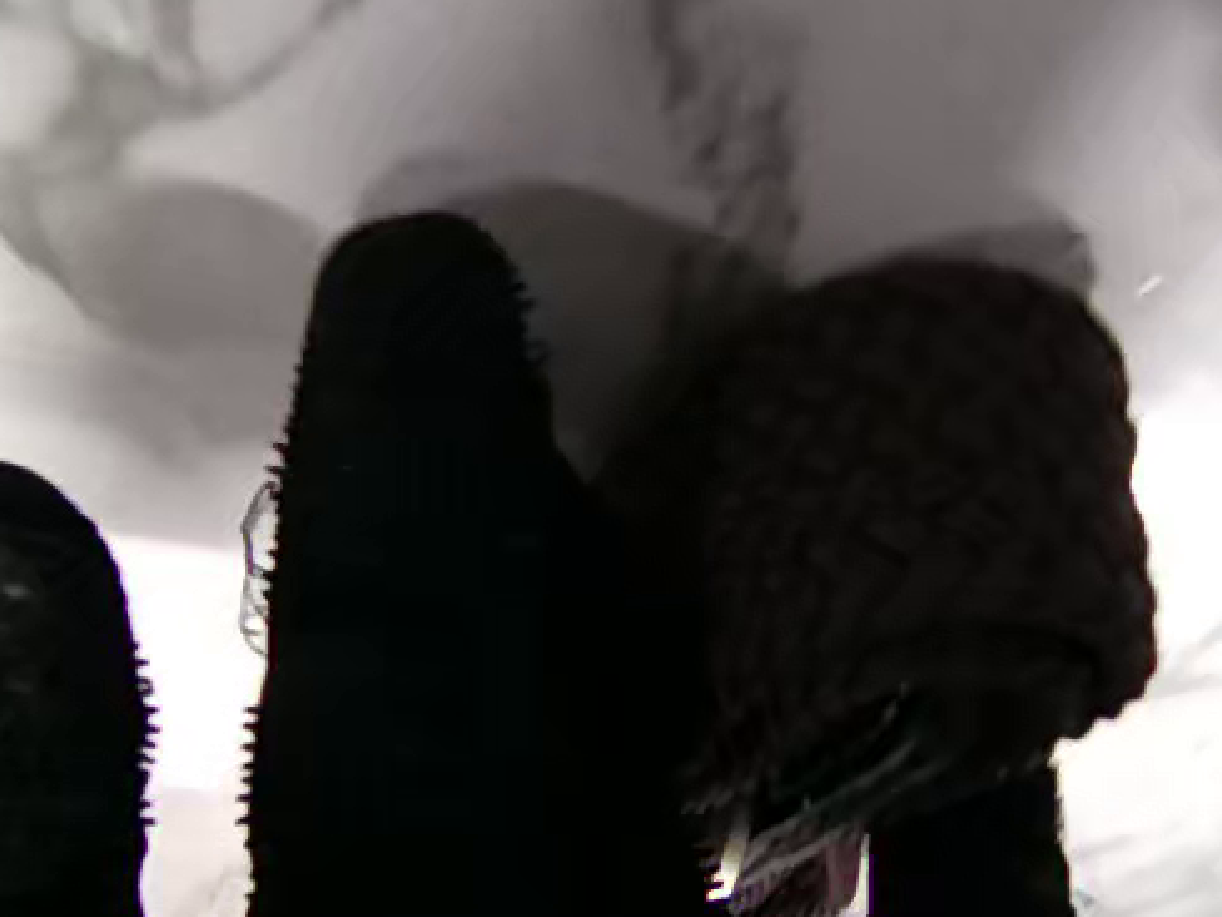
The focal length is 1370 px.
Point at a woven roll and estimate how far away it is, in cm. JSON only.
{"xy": [907, 507], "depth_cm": 10.5}
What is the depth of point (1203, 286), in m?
0.135
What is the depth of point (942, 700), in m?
0.108
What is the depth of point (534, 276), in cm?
11.7
